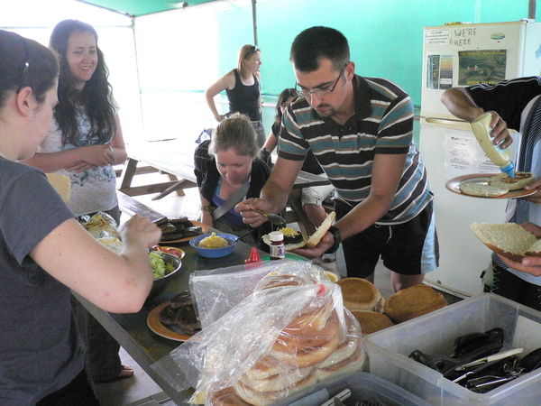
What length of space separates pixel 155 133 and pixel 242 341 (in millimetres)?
10132

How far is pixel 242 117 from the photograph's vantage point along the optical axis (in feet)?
9.86

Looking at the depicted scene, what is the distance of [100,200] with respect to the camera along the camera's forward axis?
8.86 ft

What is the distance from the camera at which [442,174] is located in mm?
3762

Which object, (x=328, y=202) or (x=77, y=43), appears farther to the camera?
(x=328, y=202)

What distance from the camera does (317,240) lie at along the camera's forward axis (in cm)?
189

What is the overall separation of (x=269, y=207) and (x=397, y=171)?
597 mm

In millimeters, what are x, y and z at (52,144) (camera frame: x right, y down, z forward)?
(-1147, -306, 2580)

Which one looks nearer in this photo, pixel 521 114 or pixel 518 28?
pixel 521 114

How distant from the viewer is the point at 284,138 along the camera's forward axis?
2.41 meters

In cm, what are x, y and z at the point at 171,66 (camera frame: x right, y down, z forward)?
(-195, -270, 970)

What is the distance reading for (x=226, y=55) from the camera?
7898mm

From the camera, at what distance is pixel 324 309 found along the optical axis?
1.09 meters

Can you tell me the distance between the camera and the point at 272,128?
194 inches

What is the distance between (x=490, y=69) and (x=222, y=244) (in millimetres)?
2312

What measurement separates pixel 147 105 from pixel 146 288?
421 inches

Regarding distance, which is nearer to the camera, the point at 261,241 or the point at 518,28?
the point at 261,241

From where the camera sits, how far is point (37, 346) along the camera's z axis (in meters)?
1.27

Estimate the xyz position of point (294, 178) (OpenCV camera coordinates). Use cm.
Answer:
(12, -12, 244)

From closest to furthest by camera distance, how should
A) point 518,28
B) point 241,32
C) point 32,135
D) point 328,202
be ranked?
point 32,135
point 518,28
point 328,202
point 241,32

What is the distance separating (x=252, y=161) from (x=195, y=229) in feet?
2.18

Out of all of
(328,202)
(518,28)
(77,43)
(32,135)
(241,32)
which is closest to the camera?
(32,135)

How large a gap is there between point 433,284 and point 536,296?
231 centimetres
